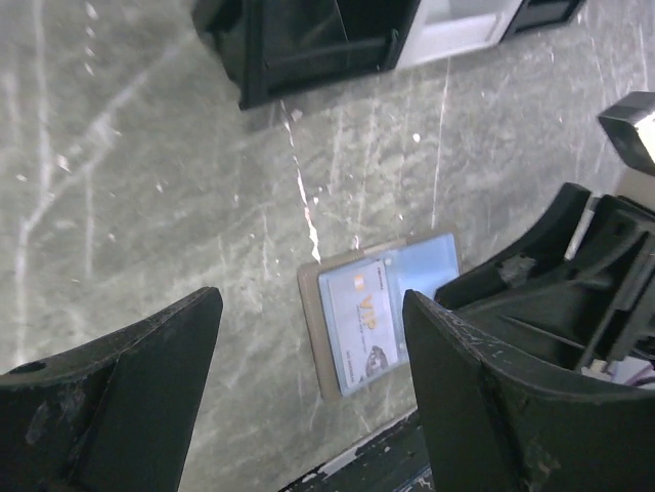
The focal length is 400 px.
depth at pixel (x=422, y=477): 0.354 m
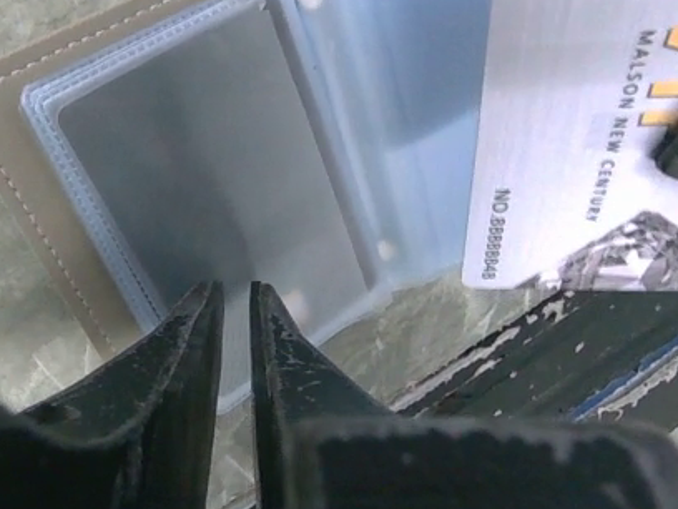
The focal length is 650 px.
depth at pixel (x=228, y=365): 0.176 m
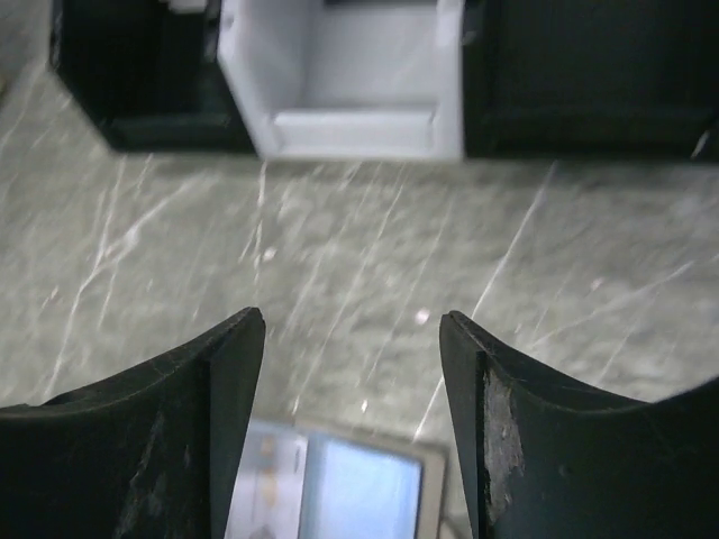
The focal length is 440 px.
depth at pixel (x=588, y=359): 0.240 m
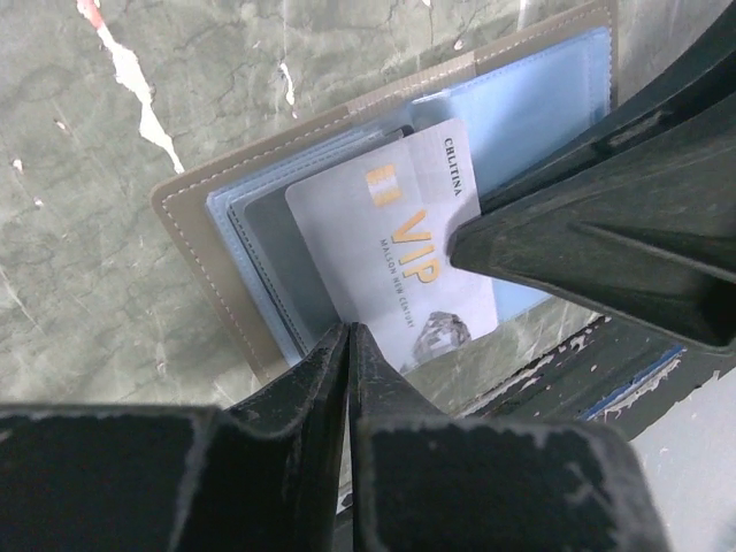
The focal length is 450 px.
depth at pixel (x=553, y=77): 0.151 m
